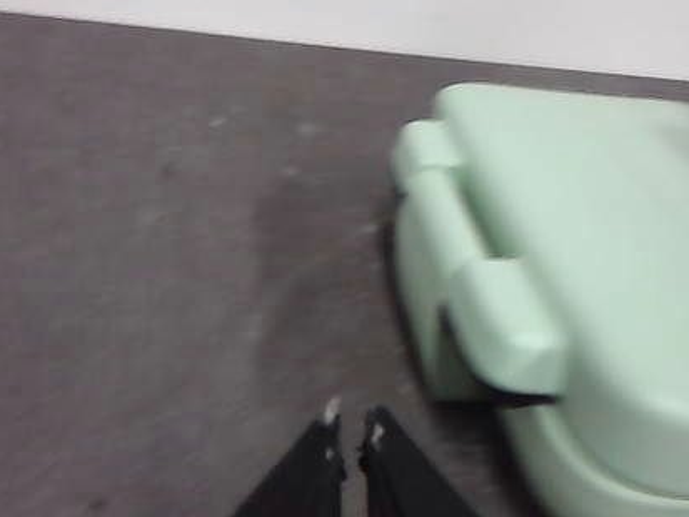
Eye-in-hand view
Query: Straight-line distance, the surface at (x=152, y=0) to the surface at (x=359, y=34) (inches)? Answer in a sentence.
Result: The estimated distance from the surface at (x=359, y=34) to the surface at (x=152, y=0) is 7.4 inches.
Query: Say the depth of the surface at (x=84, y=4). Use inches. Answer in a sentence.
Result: The camera depth at the surface at (x=84, y=4) is 26.4 inches.
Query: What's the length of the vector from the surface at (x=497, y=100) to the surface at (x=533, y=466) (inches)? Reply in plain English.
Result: Straight-line distance, the surface at (x=497, y=100) to the surface at (x=533, y=466): 8.0 inches.
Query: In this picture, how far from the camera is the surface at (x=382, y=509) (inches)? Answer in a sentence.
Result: In this image, the depth of the surface at (x=382, y=509) is roughly 3.8 inches.
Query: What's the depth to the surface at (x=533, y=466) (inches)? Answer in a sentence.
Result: The surface at (x=533, y=466) has a depth from the camera of 9.9 inches.
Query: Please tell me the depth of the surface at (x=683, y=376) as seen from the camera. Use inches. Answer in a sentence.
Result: The depth of the surface at (x=683, y=376) is 8.6 inches.
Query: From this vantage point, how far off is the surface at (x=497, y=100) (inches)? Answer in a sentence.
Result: Along the camera's viewing axis, the surface at (x=497, y=100) is 15.3 inches out.
